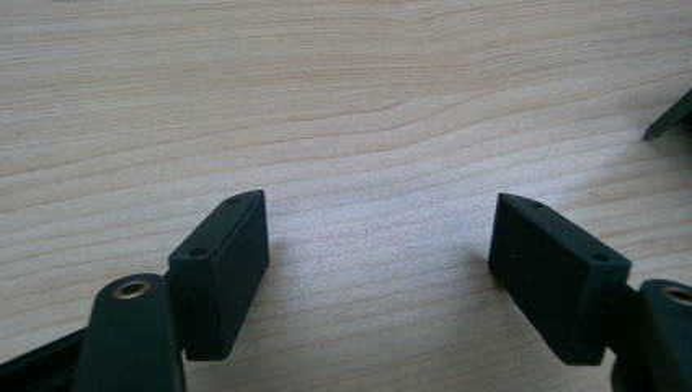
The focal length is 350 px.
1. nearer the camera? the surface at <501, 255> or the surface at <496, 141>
surface at <501, 255>
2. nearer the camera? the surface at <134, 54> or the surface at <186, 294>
surface at <186, 294>
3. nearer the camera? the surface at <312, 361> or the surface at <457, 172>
surface at <312, 361>
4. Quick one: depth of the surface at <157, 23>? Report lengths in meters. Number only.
0.161
